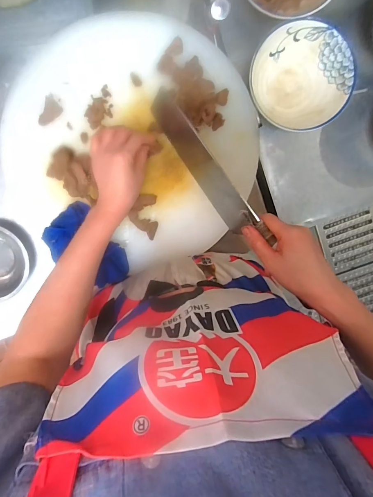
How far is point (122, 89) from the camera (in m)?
0.434
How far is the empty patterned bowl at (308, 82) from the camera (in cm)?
47.9
